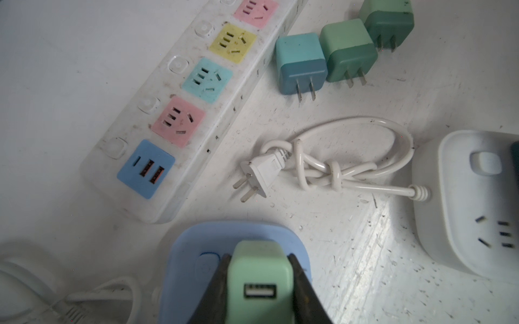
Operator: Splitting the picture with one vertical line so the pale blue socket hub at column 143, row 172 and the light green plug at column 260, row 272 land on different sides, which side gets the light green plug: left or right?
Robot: Right.
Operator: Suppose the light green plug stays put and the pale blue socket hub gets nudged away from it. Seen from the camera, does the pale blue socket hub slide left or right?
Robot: Left.
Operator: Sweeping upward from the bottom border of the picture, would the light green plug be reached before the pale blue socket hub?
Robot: Yes.
